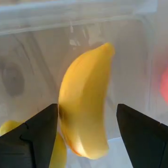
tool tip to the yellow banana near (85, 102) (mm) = 11
